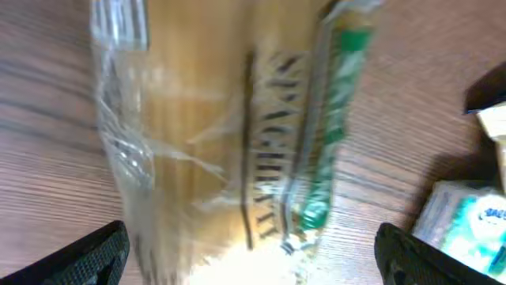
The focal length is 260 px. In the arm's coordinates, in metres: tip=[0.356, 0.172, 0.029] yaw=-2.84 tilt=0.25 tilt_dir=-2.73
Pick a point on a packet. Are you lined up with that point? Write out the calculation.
Packet: pixel (236, 135)
Spot straight below the gripper: (233, 185)
Gap right in the image ~ 0.001 m
Gap up in the image ~ 0.029 m
Image right, in the arm's axes = (cos(yaw), sin(yaw)) = (cos(-2.84), sin(-2.84)) = (-0.955, -0.297)
Image up, in the arm's axes = (-sin(yaw), cos(yaw)) = (0.297, -0.955)
Move = gap right * image right + gap up * image up = 0.001 * (-0.955, -0.297) + 0.029 * (0.297, -0.955) = (0.008, -0.028) m
New position = tip + move = (0.356, 0.172) + (0.008, -0.028) = (0.364, 0.144) m
Distance to move = sqrt(0.008**2 + (-0.028)**2) = 0.029 m
Lined up (within 0.02 m)? 0.029 >= 0.02, so no
